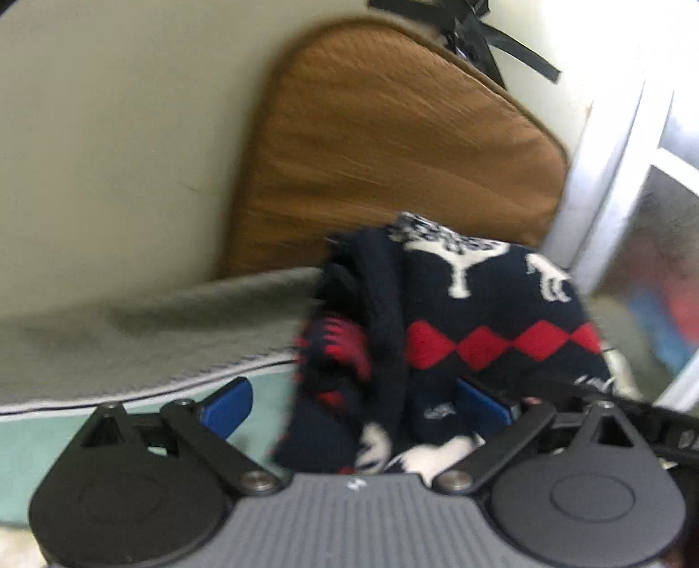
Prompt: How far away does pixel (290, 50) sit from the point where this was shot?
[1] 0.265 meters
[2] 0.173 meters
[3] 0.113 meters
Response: 2

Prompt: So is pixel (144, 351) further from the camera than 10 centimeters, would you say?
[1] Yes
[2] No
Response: 1

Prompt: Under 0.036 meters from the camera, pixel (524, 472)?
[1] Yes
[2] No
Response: 2

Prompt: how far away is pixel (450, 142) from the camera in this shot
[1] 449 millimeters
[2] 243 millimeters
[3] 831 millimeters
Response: 2

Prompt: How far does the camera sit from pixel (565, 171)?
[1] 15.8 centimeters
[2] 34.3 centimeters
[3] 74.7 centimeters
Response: 2

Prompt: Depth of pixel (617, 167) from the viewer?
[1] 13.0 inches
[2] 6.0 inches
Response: 1

